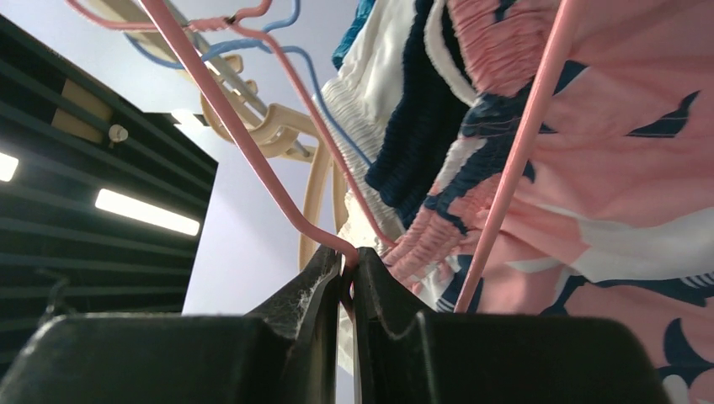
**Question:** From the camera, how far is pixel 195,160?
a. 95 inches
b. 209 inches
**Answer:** a. 95 inches

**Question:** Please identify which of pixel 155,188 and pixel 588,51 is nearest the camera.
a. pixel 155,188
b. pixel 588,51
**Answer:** b. pixel 588,51

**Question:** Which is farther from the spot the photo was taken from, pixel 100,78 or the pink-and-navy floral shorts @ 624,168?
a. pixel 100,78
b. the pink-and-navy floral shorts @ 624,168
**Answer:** a. pixel 100,78

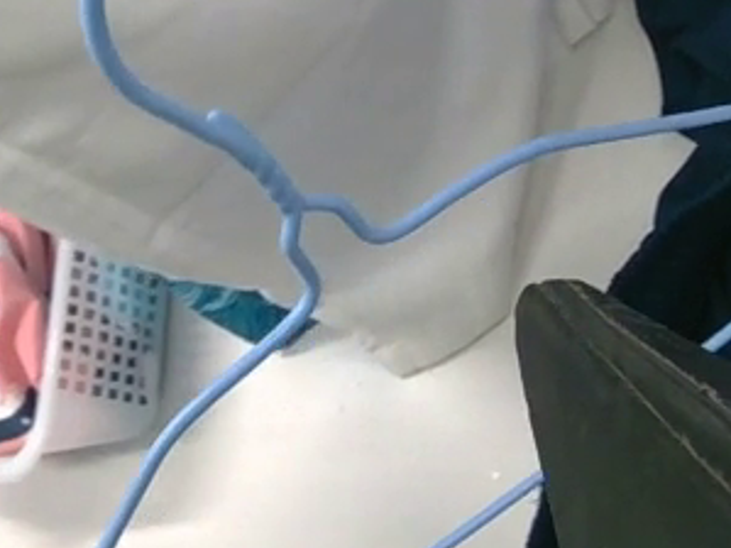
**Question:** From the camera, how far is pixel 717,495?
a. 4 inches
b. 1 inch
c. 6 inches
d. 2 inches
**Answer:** a. 4 inches

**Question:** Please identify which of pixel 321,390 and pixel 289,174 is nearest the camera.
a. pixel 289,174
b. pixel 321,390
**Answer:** a. pixel 289,174

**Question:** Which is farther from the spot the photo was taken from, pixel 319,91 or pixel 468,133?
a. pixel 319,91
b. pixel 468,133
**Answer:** b. pixel 468,133

